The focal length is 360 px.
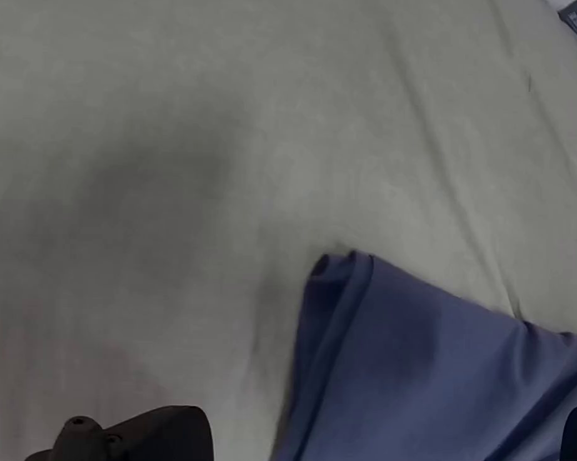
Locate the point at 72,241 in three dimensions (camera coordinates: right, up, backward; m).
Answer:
(-0.074, -0.003, -0.110)

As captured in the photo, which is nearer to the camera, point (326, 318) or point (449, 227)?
point (326, 318)

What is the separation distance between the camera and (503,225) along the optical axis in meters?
0.216

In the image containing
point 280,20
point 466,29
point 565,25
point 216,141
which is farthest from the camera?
point 565,25

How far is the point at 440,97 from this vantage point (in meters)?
0.219

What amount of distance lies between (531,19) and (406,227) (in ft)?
1.937

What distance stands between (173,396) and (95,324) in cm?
3.5

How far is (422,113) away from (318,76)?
75 millimetres

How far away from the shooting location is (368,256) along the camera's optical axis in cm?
15.4

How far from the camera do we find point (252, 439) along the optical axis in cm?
11.7

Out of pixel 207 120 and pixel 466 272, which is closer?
pixel 207 120

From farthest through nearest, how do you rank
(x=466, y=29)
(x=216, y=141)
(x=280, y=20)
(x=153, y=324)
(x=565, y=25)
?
(x=565, y=25) > (x=466, y=29) > (x=280, y=20) > (x=216, y=141) > (x=153, y=324)

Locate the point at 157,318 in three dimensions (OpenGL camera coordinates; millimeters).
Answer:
(-46, -29, -116)

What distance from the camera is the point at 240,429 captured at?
117mm

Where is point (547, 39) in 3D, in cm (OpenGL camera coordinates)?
(44.6, 36.7, -46.7)

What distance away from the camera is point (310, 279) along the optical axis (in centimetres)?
14.4

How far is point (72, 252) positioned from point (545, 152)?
38.4 centimetres

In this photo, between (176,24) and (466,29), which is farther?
(466,29)

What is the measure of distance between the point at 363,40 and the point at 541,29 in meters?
0.551

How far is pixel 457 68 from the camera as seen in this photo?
244 mm

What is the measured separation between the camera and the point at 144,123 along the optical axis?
130mm

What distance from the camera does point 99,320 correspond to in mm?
107

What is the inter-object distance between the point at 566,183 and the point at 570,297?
0.134 metres
